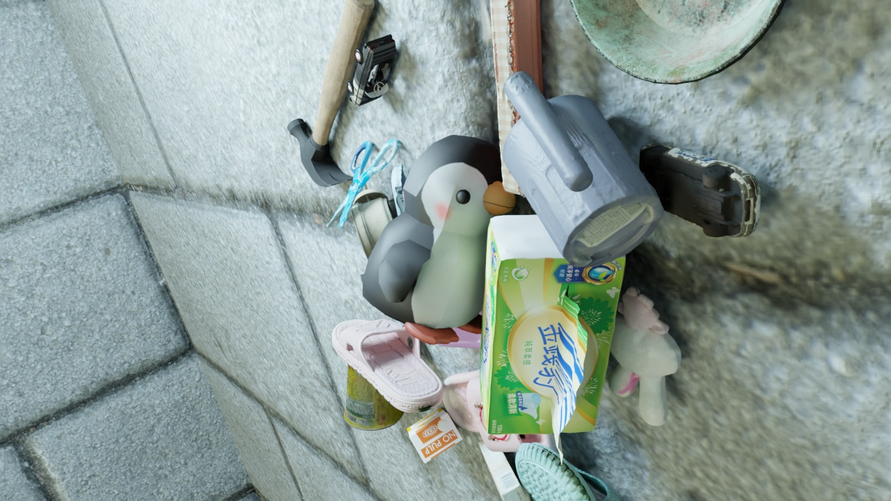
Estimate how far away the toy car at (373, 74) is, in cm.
70.0
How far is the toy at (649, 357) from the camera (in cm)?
55.2
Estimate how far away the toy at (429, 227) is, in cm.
62.1
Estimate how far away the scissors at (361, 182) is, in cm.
77.9
